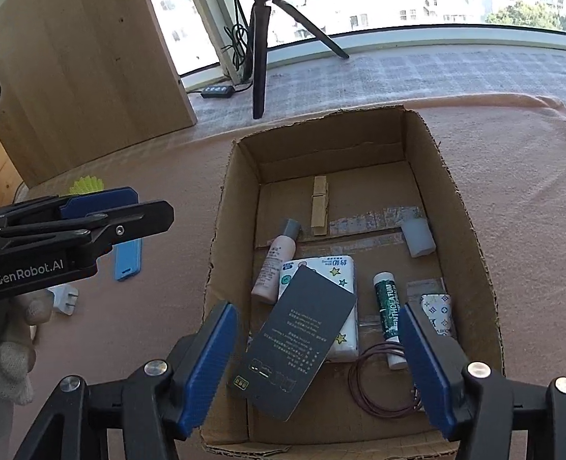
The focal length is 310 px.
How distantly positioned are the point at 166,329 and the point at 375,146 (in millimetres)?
263

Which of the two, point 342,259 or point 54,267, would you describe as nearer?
point 54,267

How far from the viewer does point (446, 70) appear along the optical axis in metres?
0.374

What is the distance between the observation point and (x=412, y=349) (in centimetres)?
9.1

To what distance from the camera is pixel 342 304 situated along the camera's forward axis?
0.195m

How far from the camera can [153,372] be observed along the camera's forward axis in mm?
76

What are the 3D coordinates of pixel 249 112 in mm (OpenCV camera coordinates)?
(-52, -171, 436)

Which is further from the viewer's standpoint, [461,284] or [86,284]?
[86,284]

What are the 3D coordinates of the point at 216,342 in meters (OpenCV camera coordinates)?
(-0.022, 0.036, 0.095)

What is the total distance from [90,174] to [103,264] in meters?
0.250

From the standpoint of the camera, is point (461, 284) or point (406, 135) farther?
point (406, 135)

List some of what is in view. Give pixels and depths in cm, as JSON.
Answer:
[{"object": "wooden clothespin", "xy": [320, 206], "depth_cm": 27.0}, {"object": "white plug", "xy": [65, 297], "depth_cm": 31.5}, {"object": "green lip balm", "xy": [389, 310], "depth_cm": 19.8}, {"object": "starred tissue pack", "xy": [338, 272], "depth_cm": 21.5}, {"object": "pink bottle", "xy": [277, 262], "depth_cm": 24.5}, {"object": "open cardboard box", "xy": [440, 203], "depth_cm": 21.3}]

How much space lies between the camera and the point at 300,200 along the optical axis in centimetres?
29.8

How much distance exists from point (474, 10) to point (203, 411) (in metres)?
0.647

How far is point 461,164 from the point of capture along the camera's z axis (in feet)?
0.890

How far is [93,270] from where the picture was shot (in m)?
0.118

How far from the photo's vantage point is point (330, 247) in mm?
260

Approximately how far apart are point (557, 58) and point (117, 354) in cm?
79.1
